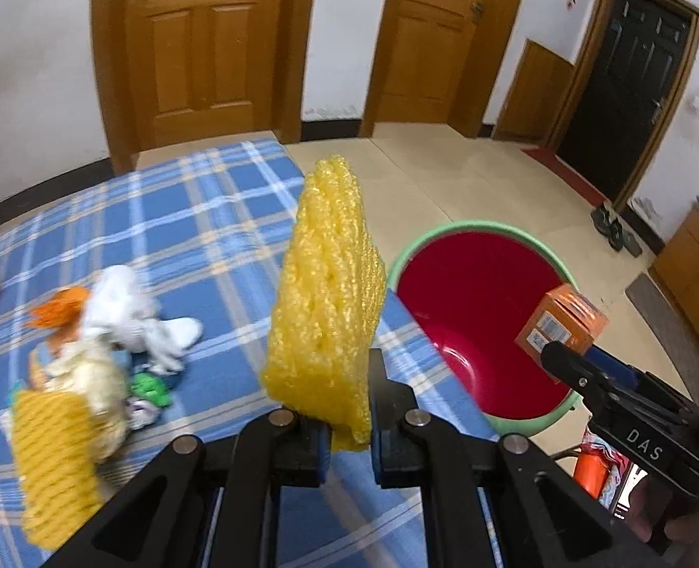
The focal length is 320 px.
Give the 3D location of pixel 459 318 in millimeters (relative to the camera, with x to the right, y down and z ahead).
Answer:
(173, 55, 480)

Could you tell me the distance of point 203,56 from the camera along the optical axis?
45.00 inches

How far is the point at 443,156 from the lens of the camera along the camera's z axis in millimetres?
1711

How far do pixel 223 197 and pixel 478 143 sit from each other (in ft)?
7.187

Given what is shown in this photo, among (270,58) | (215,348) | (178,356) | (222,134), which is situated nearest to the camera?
(178,356)

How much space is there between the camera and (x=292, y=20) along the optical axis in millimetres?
1036

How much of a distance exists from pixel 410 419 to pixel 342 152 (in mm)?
1639

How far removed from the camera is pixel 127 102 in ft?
3.541

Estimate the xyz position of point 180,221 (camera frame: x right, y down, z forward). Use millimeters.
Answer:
(-163, -59, 270)

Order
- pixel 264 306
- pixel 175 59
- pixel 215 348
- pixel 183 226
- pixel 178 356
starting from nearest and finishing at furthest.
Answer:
pixel 178 356
pixel 215 348
pixel 264 306
pixel 183 226
pixel 175 59

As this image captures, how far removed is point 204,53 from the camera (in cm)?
113.5

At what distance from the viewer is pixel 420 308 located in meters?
0.446

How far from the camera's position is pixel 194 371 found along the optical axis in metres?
0.186

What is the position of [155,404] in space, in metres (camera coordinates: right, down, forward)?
(-0.116, 0.073, 0.154)

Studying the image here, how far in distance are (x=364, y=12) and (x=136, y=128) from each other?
129.3cm

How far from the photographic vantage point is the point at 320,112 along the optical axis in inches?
58.12

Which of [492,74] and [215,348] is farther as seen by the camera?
[492,74]

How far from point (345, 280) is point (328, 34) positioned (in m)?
1.562

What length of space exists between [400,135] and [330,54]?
0.730m

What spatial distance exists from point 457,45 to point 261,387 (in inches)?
90.88

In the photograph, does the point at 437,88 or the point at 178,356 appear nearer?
the point at 178,356

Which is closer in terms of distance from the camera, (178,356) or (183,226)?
(178,356)

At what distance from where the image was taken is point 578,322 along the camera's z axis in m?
0.152
